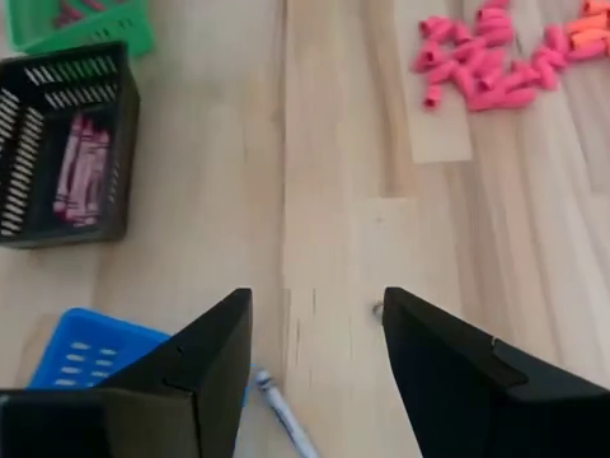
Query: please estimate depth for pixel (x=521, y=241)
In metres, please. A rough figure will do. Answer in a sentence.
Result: The estimated depth of pixel (x=521, y=241) from the camera is 0.27 m.
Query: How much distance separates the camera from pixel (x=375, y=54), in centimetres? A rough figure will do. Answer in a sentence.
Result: From where the picture was taken, pixel (x=375, y=54) is about 34 cm away.
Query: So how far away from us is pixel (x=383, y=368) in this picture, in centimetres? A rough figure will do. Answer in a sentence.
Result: Looking through the camera, pixel (x=383, y=368) is about 25 cm away.
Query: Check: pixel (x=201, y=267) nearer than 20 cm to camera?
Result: No.
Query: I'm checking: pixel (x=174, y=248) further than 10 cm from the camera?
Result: Yes.
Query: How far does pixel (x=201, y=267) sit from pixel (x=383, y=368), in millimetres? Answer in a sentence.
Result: The distance separating pixel (x=383, y=368) and pixel (x=201, y=267) is roughly 137 mm.
